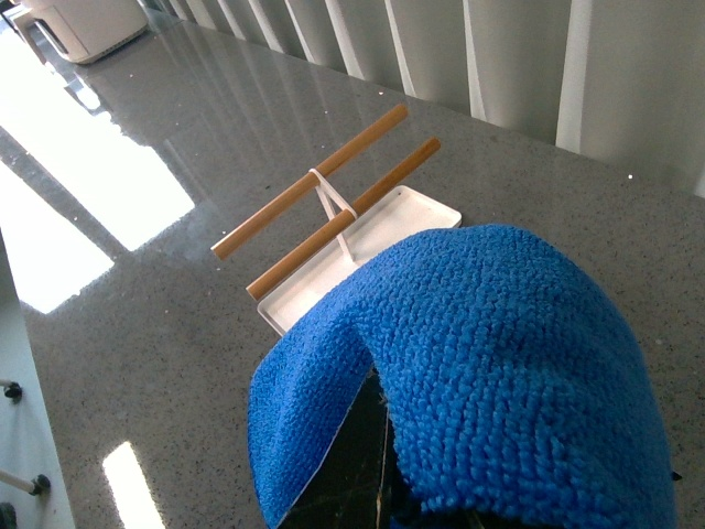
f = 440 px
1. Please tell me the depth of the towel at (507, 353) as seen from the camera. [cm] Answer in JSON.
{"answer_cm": 7.0}
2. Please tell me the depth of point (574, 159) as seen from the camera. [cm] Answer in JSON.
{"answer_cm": 54.7}
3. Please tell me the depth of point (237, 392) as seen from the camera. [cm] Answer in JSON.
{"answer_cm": 45.5}
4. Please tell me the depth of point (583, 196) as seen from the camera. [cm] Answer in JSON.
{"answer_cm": 50.4}
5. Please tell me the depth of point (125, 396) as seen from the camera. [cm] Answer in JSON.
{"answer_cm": 49.1}
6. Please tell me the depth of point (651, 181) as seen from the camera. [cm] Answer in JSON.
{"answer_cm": 49.1}
